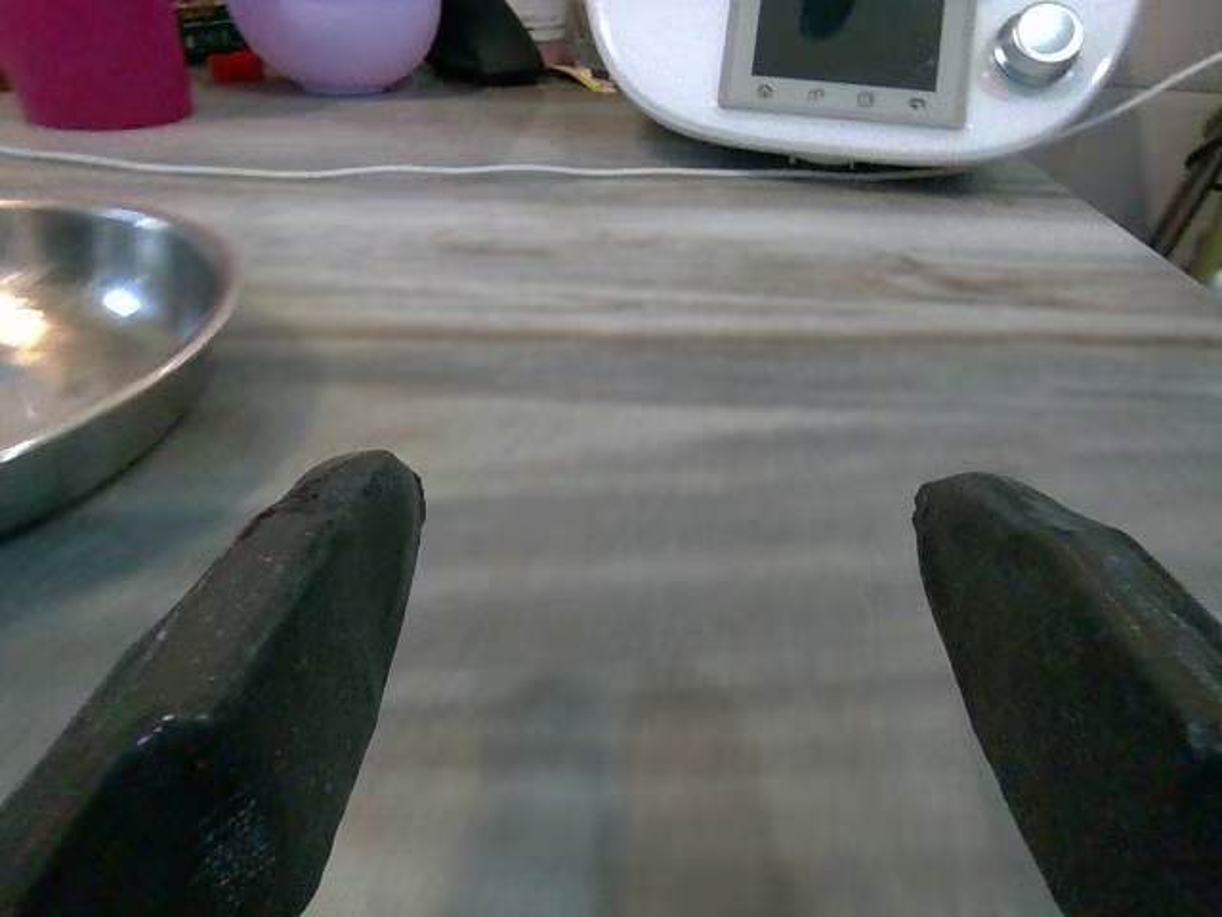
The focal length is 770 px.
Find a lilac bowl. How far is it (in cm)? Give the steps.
Pixel: (337, 46)
Endpoints: (251, 46), (430, 46)
Size in the image = 430 - 251 = 179 px
Actual size ≈ 11.0 cm
Distance from the camera = focal length * actual size / size in the image = 770 * 11.0 / 179 = 47.3 cm
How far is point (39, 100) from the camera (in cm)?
40.6
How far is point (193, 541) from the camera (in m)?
0.162
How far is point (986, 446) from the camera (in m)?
0.206
